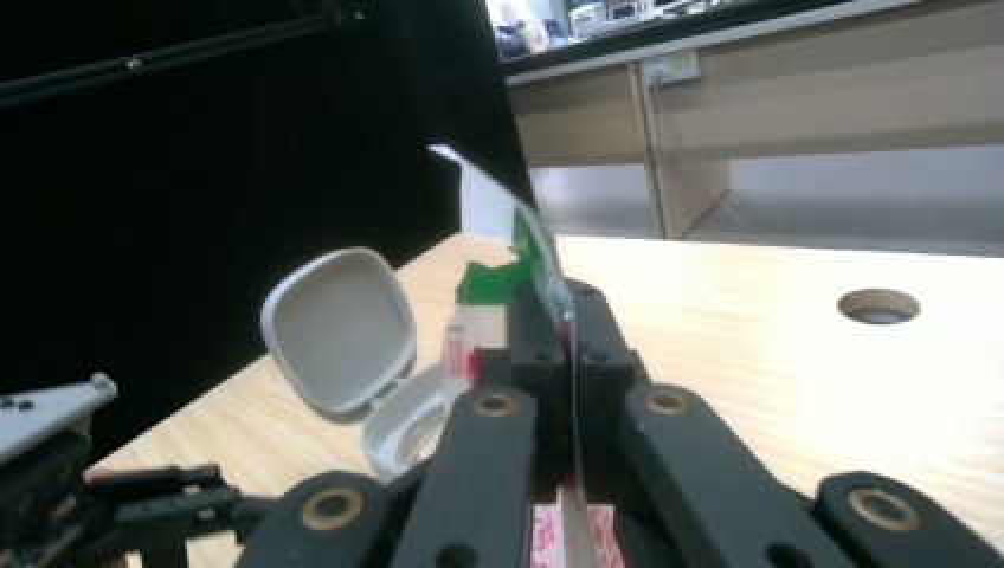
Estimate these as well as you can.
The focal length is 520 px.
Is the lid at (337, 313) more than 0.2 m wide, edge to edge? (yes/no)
no
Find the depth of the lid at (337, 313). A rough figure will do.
10 in
